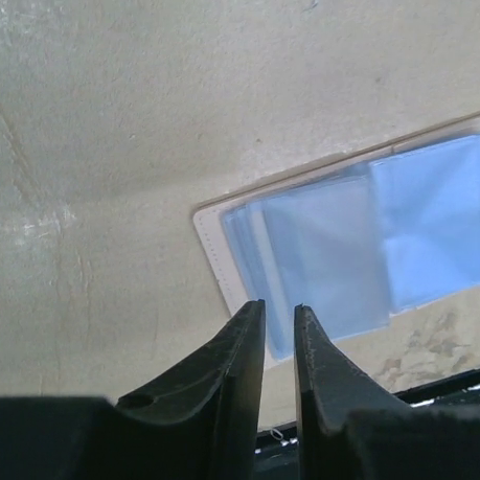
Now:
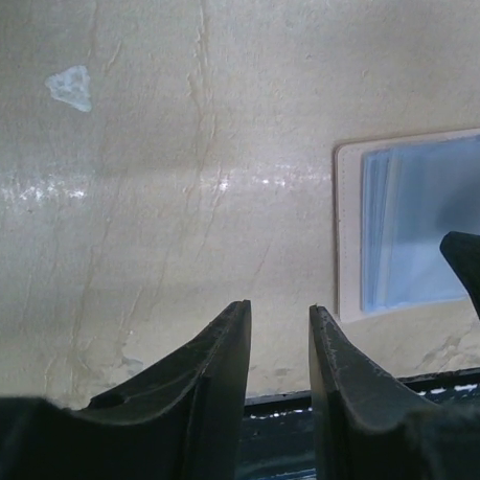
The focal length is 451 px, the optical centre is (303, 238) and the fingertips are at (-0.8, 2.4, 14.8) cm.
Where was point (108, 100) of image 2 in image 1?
out of view
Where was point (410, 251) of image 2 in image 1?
[306, 292]
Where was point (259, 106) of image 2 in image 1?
[97, 192]
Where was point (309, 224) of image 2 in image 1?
[191, 288]
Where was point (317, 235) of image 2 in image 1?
[204, 296]
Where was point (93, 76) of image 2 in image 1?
out of view
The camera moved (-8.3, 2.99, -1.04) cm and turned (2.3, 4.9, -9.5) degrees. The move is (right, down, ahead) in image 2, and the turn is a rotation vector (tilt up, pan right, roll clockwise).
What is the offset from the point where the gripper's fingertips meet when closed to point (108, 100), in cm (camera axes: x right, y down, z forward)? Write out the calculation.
Same point in image 1: out of view, so can't triangulate
Estimated depth ≈ 18.1 cm
Right of the camera = (x - centre x) · depth / focal length = (108 - 303) · 18.1 / 451 = -7.8 cm
Down from the camera = (y - centre y) · depth / focal length = (100 - 238) · 18.1 / 451 = -5.5 cm
From the fingertips = (right, down, depth) - fingertips = (-7.8, -5.5, 18.1) - (-0.8, 2.4, 14.8) = (-7.0, -7.9, 3.3) cm
If I closed now, would that point be between the fingertips? no
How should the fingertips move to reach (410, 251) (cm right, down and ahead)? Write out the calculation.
Same point in image 1: (306, 292)
Lens distortion: small
Corrected for the turn = (306, 292) rotated by (-2.3, -4.9, 9.5) degrees = (257, 307)
Parallax in x = 257 - 410 = -153 px
Pixels from centre = 257 - 303 = -46 px
Depth = (focal length · move right - pixels from centre · move ahead) / parallax = (451 · (-8.3) - (-46) · (-1.04)) / (-153) = (-3743.3 - 47.84) / (-153) = -3791.14 / (-153) = 24.8 cm
Right of the camera = (x - centre x) · depth / focal length = (410 - 303) · 24.8 / 451 = 5.9 cm
Down from the camera = (y - centre y) · depth / focal length = (251 - 238) · 24.8 / 451 = 0.7 cm
From the fingertips = (right, down, depth) - fingertips = (5.9, 0.7, 24.8) - (-0.8, 2.4, 14.8) = (6.7, -1.7, 10.0) cm
If I closed now, would that point be between the fingertips? no
